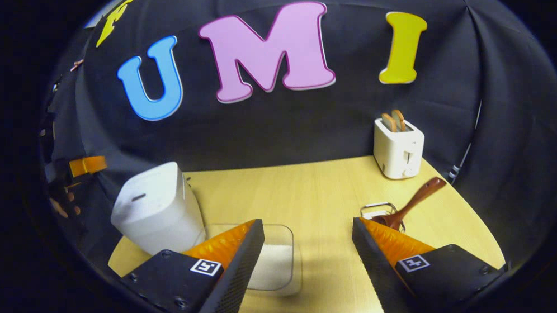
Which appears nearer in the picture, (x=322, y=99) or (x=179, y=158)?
(x=322, y=99)

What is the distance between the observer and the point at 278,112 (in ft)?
1.799

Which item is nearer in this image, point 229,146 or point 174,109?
point 174,109

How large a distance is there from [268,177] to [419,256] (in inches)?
24.92

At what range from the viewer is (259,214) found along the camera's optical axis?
50.6cm

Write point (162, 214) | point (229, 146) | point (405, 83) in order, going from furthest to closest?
point (229, 146) → point (405, 83) → point (162, 214)

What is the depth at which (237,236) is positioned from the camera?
0.119m

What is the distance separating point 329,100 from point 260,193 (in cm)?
41.4

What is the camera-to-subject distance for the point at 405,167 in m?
0.455

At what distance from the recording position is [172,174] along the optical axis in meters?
0.420

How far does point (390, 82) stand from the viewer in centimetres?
45.1

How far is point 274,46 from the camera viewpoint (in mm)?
395

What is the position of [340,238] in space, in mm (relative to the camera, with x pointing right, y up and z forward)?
(139, -224, 366)

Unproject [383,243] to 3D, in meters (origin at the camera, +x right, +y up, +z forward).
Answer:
(0.065, -0.067, 0.089)

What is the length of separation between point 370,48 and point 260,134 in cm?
48.3

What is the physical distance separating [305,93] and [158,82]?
498 millimetres

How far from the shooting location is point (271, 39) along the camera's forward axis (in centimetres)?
38.1

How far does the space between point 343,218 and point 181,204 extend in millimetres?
393

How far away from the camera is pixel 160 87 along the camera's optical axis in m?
0.467

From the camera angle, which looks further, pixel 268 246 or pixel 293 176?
pixel 293 176

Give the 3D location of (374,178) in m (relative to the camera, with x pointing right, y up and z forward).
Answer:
(0.319, -0.087, 0.536)

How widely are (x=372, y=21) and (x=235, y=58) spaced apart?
41.7cm

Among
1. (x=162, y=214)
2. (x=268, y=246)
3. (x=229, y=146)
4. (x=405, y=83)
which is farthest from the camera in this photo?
(x=229, y=146)
